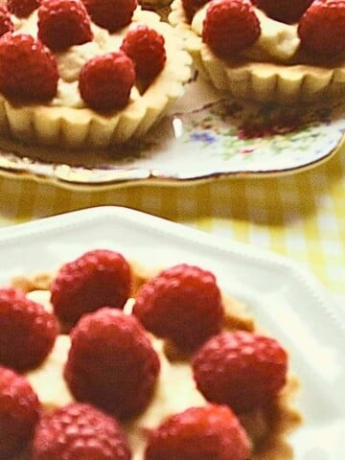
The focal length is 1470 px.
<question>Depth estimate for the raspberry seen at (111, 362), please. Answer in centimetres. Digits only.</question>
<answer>30.5</answer>
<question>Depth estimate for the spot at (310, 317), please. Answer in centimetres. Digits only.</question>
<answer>34.1</answer>
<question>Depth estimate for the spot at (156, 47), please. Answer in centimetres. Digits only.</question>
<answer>42.3</answer>
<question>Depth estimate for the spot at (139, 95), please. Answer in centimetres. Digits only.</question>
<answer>41.9</answer>
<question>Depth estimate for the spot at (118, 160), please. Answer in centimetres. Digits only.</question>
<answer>40.7</answer>
